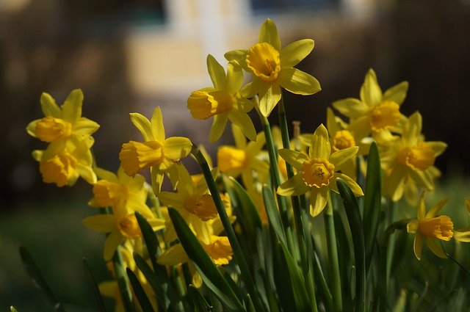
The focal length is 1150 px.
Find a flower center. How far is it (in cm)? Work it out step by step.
Location: (209, 103)
Edge pixels: (187, 106), (233, 100)
Apparent span = √((233 − 187)² + (106 − 100)²) = 46 px
Physical span ≈ 2.7 cm
Distance from the camera = focal length × physical span ÷ apparent span = 1150 × 2.7 ÷ 46 = 67.5 cm
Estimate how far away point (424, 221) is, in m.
0.695
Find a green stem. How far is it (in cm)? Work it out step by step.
Location: (297, 213)
Edge pixels: (281, 98), (313, 310)
Apparent span = √((313 − 281)² + (310 − 98)²) = 214 px
Physical span ≈ 12.8 cm
Distance from the camera = focal length × physical span ÷ apparent span = 1150 × 12.8 ÷ 214 = 68.8 cm
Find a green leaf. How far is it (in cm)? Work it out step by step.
Location: (371, 202)
Edge pixels: (366, 271), (374, 142)
Apparent span = √((374 − 366)² + (271 − 142)²) = 129 px
Physical span ≈ 7.8 cm
Distance from the camera = focal length × physical span ÷ apparent span = 1150 × 7.8 ÷ 129 = 69.5 cm
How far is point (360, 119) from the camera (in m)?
0.751
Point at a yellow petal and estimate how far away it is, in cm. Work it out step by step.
Location: (299, 81)
Edge pixels: (280, 75), (320, 89)
Apparent span = √((320 − 280)² + (89 − 75)²) = 42 px
Physical span ≈ 2.5 cm
Distance from the camera = focal length × physical span ÷ apparent span = 1150 × 2.5 ÷ 42 = 68.5 cm
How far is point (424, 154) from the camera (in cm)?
74.9
